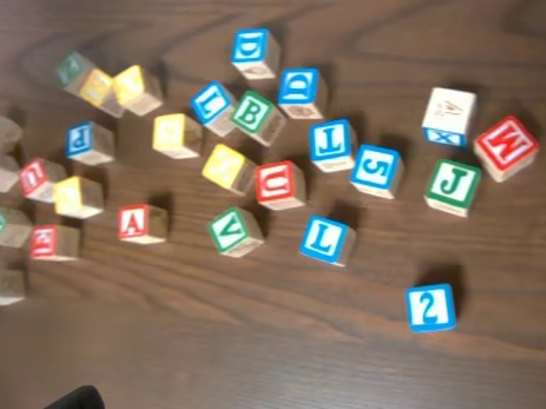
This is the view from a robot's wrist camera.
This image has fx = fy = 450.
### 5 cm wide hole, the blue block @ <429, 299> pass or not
Yes.

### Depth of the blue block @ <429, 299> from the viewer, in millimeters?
304 mm.

